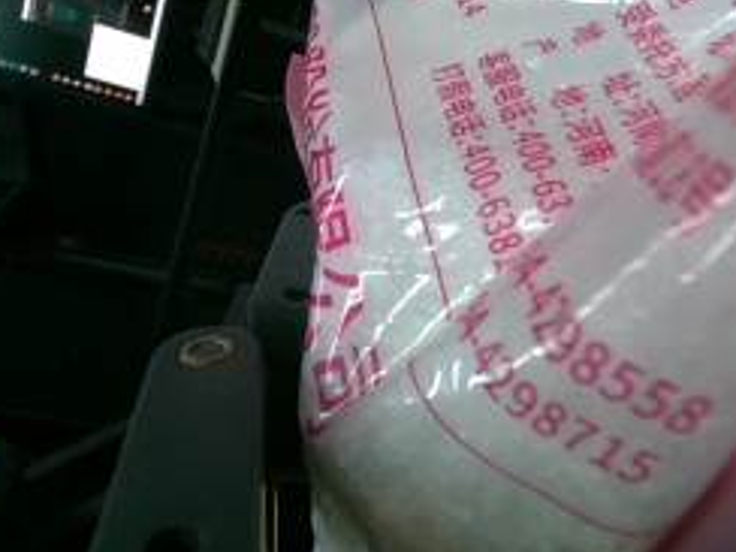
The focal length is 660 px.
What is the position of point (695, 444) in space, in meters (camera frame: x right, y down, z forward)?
(0.027, 0.014, 0.054)

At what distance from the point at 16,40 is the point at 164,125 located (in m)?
0.397

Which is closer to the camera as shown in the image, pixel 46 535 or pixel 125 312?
pixel 46 535

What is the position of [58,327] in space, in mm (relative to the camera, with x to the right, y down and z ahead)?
(-774, 127, 1689)

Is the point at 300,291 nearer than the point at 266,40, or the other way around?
the point at 300,291

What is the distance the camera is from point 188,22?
168.8 centimetres

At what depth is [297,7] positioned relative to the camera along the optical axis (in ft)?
5.294

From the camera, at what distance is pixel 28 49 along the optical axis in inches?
65.48

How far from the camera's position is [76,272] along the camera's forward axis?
5.701 ft

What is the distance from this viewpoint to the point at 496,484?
61 mm

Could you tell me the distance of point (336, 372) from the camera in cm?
7.6

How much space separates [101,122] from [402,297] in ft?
6.373

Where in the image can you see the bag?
(671,263)

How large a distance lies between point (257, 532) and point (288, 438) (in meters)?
0.030

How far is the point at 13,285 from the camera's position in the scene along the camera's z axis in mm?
1623

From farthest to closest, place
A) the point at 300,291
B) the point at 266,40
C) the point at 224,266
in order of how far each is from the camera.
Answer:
the point at 224,266 > the point at 266,40 > the point at 300,291

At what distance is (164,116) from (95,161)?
0.263m

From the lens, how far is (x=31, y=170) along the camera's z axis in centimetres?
188.2
